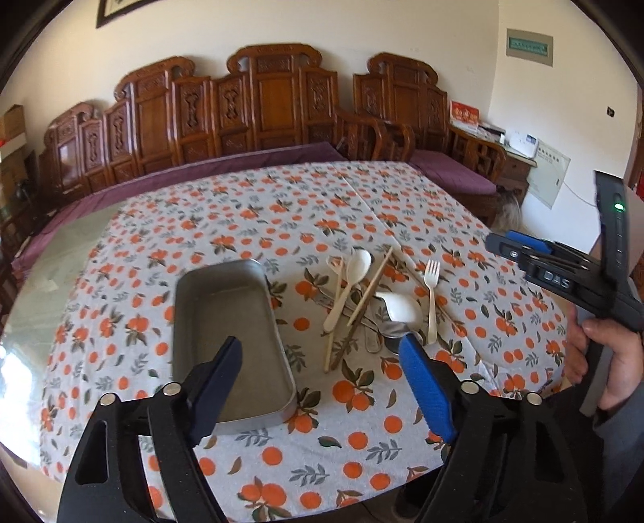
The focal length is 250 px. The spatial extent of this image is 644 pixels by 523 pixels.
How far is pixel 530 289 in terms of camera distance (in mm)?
378

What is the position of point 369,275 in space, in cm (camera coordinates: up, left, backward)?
(-0.3, -7.6, -39.0)

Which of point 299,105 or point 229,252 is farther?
point 299,105

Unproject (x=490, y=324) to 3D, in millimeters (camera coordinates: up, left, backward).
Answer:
(-81, -268, -322)

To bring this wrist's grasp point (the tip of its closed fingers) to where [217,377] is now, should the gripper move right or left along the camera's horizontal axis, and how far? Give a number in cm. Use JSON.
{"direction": "left", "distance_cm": 4.0}

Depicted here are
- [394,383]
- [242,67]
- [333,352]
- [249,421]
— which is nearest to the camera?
[249,421]

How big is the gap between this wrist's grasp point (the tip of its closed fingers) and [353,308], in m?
0.214

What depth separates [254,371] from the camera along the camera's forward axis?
0.267 metres

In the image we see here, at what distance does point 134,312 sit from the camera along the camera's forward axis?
310 mm

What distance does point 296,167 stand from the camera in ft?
2.370

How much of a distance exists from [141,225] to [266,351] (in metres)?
0.479

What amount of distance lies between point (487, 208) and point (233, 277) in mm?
1351

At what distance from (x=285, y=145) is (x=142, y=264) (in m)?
1.104

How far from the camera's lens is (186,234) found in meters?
0.459

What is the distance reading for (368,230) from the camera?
1.581 ft

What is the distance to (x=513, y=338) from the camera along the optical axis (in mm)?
300

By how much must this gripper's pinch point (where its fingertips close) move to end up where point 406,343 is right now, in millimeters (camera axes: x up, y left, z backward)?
(2, -40, 21)

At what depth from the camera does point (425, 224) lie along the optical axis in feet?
1.681

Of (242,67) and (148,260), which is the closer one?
(148,260)

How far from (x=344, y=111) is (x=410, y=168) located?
663 millimetres

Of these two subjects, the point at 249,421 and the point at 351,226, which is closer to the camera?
the point at 249,421

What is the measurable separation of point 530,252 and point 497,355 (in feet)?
0.671

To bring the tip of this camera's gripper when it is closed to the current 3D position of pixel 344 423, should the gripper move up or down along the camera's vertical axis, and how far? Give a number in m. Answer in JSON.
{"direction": "down", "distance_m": 0.124}

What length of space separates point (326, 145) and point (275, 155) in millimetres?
302

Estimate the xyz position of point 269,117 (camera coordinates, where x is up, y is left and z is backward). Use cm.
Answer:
(85.1, 28.6, -113.2)

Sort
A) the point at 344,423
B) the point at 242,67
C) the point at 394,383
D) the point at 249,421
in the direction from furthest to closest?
the point at 242,67 → the point at 394,383 → the point at 344,423 → the point at 249,421

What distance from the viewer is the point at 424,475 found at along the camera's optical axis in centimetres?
17.9
